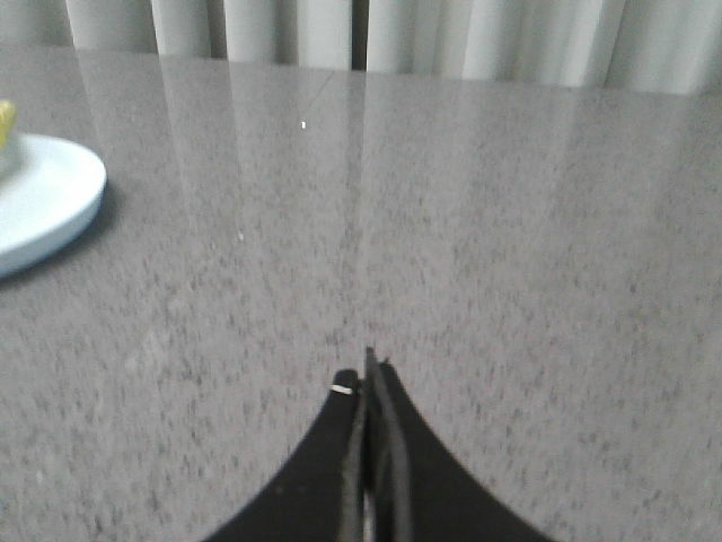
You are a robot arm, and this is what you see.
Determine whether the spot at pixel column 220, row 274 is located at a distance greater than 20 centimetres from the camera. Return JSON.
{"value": true}
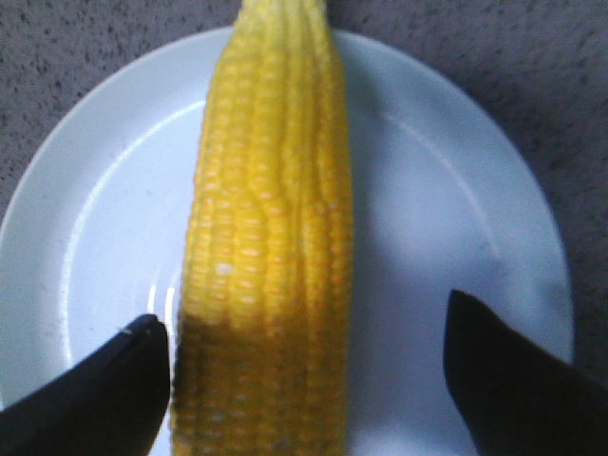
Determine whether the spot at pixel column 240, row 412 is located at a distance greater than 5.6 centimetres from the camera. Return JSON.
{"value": true}
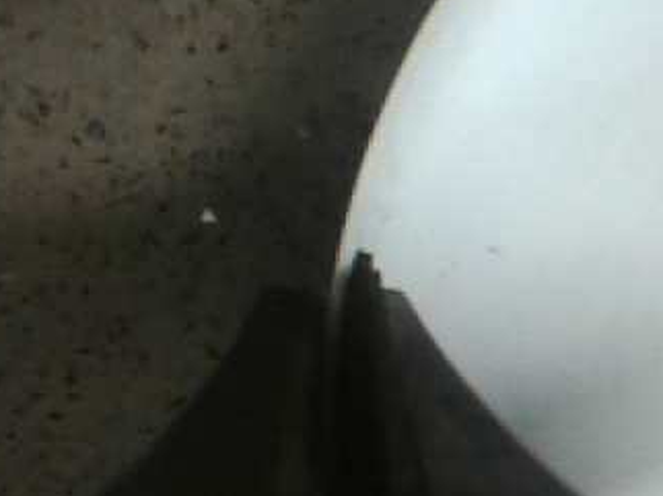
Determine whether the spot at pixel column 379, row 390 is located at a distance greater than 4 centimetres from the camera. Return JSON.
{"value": true}
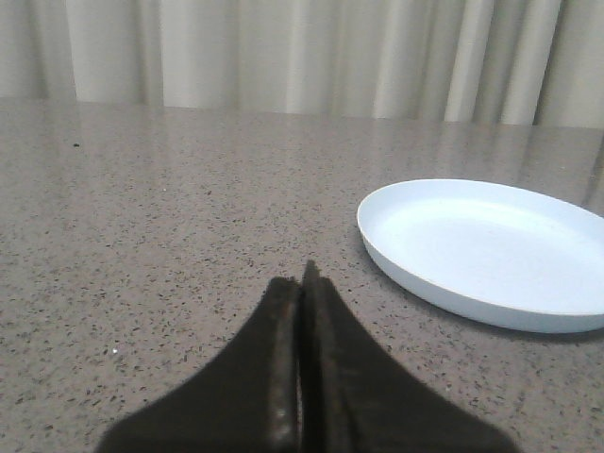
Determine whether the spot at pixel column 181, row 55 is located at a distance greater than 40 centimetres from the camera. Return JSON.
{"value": true}
